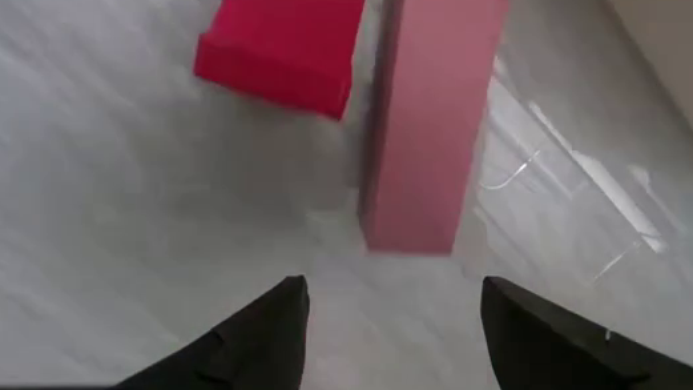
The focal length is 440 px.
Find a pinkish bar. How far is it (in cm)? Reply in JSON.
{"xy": [432, 113], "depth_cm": 10.4}
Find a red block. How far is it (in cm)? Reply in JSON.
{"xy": [281, 40], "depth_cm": 8.7}
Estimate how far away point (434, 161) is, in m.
0.109
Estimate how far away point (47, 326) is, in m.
0.131
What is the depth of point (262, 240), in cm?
12.9
